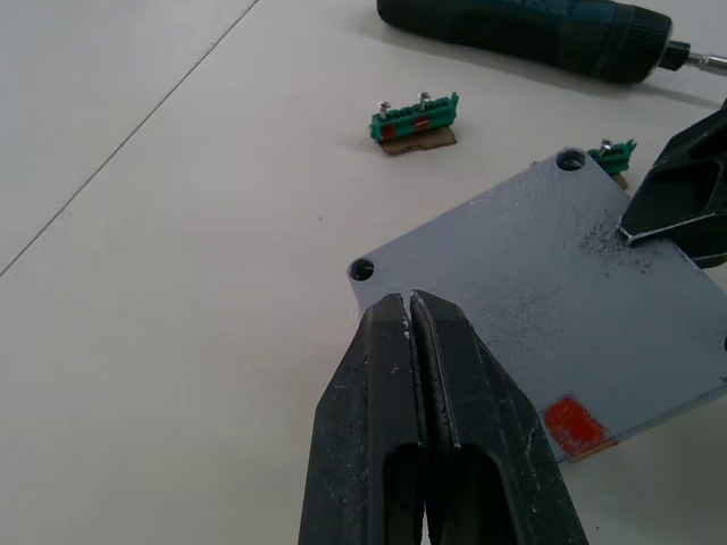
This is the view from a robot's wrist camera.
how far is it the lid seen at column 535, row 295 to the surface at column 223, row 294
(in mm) ~130 millimetres
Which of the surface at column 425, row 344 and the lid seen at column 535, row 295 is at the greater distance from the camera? The lid seen at column 535, row 295
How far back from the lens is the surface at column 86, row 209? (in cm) ~21.6 centimetres
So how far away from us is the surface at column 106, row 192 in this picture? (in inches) ~8.7 inches
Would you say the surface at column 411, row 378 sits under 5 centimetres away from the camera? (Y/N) N
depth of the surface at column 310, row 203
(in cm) ~21.9 centimetres
